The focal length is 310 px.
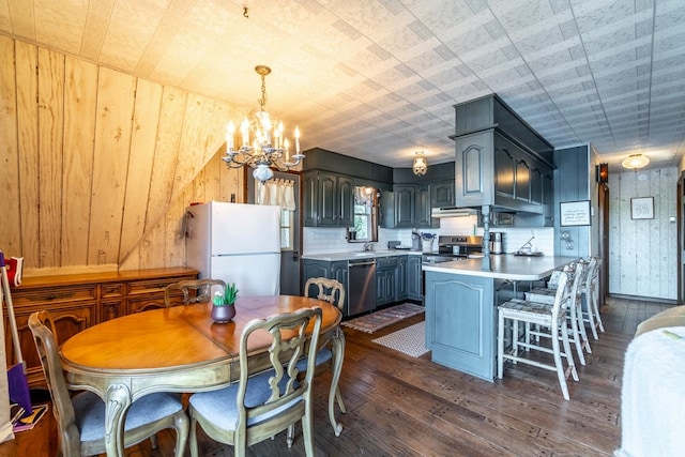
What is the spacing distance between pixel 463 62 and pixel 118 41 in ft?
7.76

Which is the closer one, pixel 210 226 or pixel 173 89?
pixel 173 89

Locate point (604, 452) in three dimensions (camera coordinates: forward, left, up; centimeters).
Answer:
(179, -151, -129)

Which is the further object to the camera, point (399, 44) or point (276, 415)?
point (399, 44)

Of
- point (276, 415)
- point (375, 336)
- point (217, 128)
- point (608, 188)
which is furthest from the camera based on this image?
point (608, 188)

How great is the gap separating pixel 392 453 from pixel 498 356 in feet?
4.72

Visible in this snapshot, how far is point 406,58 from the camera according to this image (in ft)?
7.43

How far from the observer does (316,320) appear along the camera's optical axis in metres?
1.53

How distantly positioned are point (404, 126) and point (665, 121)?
2868 millimetres

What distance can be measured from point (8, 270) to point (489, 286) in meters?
3.79

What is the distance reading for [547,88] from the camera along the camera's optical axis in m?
2.74

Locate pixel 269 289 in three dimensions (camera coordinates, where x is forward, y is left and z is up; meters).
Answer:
(3.59, 0.85, -0.70)

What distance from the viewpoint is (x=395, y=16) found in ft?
5.99

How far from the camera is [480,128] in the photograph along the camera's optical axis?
291cm

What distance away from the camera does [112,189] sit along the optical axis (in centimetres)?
279

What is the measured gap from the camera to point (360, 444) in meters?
1.88

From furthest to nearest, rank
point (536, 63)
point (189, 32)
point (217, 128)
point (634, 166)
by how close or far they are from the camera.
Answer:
point (634, 166) > point (217, 128) > point (536, 63) > point (189, 32)

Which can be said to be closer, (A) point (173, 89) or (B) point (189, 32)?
(B) point (189, 32)

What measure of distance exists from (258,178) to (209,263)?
1.33 meters

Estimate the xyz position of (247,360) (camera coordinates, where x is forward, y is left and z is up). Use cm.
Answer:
(141, 43, -60)

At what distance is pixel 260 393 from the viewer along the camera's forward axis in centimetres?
158

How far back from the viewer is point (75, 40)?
195 centimetres

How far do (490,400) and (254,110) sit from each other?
3.29m
